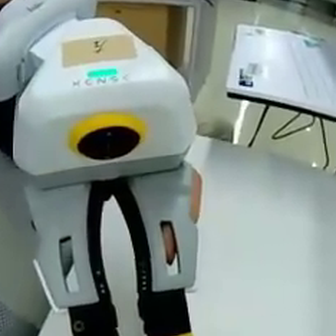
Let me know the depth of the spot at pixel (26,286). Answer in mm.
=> 269 millimeters
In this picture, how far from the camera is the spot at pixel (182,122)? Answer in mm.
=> 111 millimeters
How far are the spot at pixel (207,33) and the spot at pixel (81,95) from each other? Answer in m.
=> 2.286 meters
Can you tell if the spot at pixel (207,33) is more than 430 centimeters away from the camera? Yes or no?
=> no
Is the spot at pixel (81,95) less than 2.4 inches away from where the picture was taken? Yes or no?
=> no
